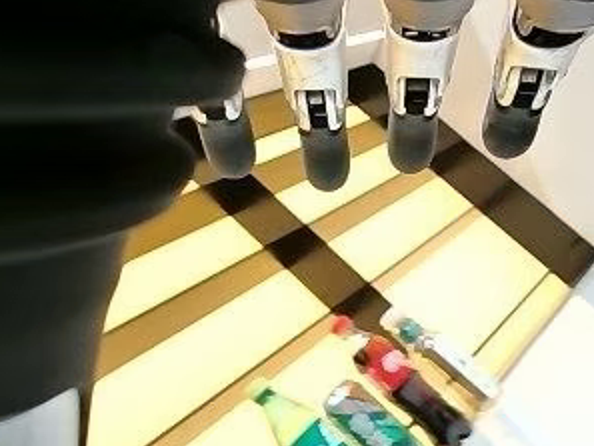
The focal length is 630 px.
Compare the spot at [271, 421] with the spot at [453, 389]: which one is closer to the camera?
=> spot at [271, 421]
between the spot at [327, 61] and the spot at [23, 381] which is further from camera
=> spot at [327, 61]
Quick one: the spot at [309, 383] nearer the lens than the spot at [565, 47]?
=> No
